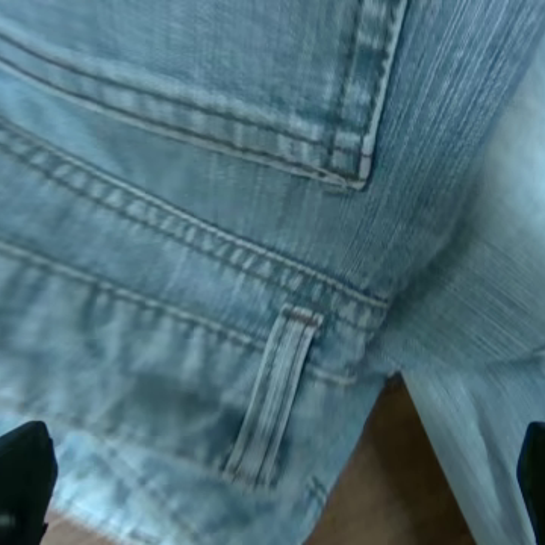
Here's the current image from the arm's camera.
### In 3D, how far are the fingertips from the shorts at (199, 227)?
My estimate: 0.110 m.

